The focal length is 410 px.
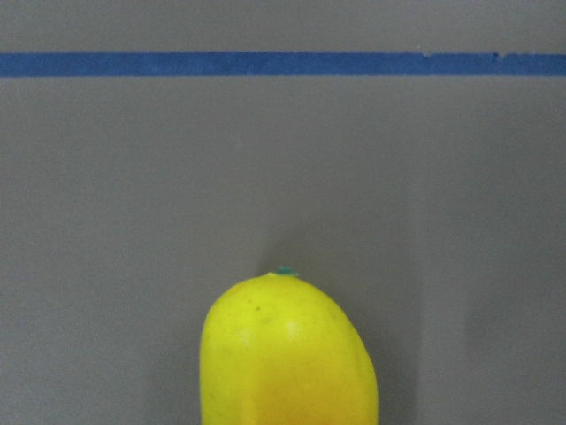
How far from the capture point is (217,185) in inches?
6.89

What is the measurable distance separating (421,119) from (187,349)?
0.143 meters

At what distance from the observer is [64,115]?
170 millimetres

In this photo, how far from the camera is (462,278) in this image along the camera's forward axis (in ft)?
0.604

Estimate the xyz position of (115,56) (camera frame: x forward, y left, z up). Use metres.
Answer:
(0.169, 0.069, 0.065)

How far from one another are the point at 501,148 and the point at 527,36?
0.162 feet

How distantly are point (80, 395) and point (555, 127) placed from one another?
24.0 cm

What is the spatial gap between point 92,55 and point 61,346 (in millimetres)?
124

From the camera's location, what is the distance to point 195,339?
17.9 centimetres

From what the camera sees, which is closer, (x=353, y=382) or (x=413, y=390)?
(x=353, y=382)

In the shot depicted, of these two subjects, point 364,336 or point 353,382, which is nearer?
point 353,382

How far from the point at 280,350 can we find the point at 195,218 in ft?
0.229

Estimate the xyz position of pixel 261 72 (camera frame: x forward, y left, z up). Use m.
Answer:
(0.173, 0.009, 0.060)

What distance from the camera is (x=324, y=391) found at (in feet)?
0.448

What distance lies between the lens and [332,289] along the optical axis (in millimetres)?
181

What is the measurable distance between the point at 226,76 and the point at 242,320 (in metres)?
0.100

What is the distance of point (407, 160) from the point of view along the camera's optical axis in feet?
0.588

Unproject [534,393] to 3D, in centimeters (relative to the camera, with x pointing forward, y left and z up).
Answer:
(18.9, -11.7, -8.3)

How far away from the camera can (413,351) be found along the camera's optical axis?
0.607ft

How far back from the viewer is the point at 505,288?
0.186 meters

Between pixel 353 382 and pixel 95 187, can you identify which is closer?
pixel 353 382
